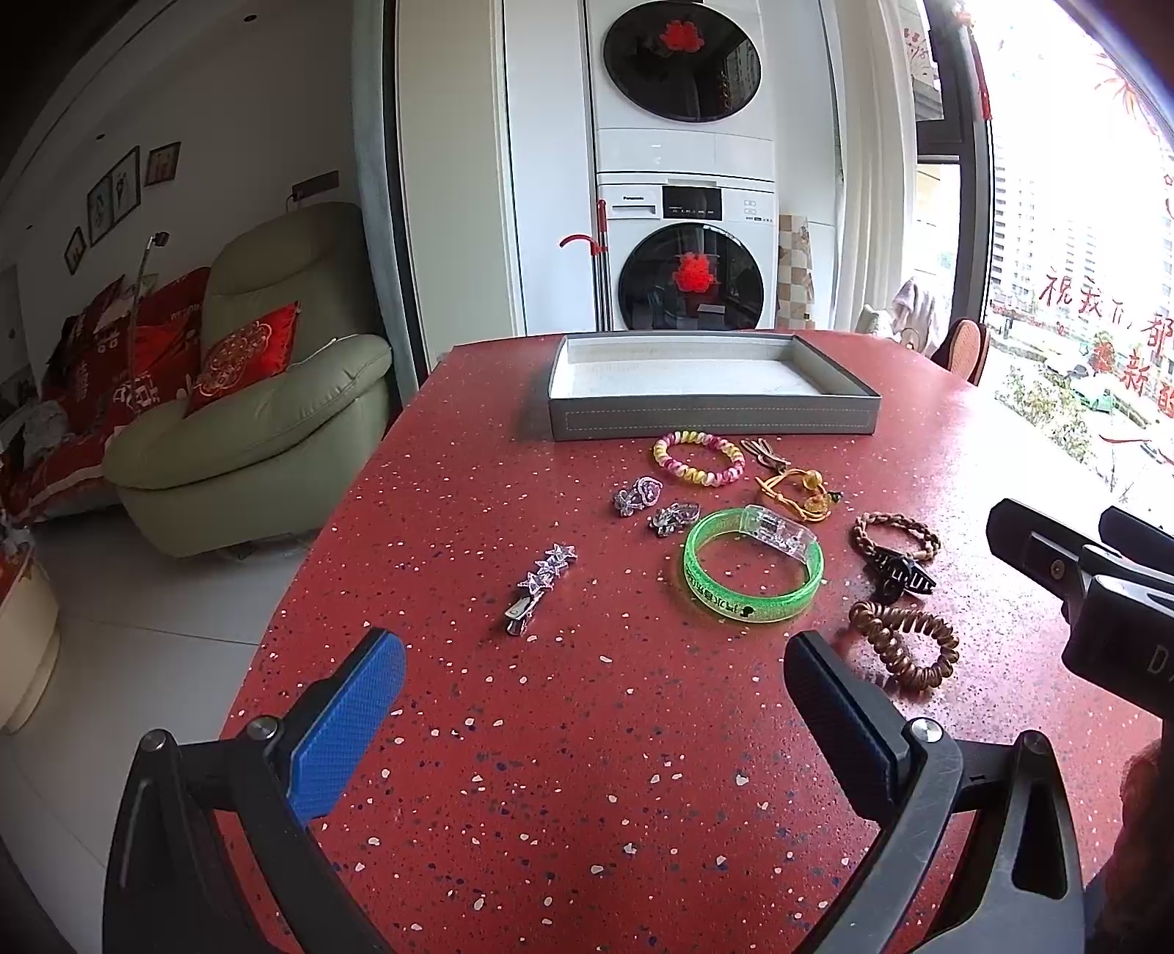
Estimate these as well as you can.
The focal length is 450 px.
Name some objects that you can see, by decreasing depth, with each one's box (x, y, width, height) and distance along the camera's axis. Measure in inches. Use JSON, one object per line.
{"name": "white washing machine", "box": [599, 174, 179, 156], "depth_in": 49.9}
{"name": "red cushion", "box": [187, 302, 113, 113], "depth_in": 40.8}
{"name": "green leather armchair", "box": [103, 203, 291, 353], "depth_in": 34.9}
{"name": "gray rectangular tray", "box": [548, 331, 332, 109], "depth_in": 18.0}
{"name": "pink yellow beaded bracelet", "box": [652, 431, 93, 56], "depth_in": 11.7}
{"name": "small silver hair clip", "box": [613, 476, 50, 41], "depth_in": 10.9}
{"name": "small silver hair clip", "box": [649, 501, 52, 37], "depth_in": 10.3}
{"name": "green plastic bracelet", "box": [684, 506, 140, 117], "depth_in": 9.0}
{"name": "brown braided hair tie", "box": [850, 512, 92, 51], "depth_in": 8.8}
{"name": "silver star hair clip", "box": [505, 544, 72, 92], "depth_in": 8.6}
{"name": "black claw hair clip", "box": [867, 546, 69, 59], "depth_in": 7.7}
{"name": "brown spiral hair tie", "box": [849, 601, 110, 91], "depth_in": 7.1}

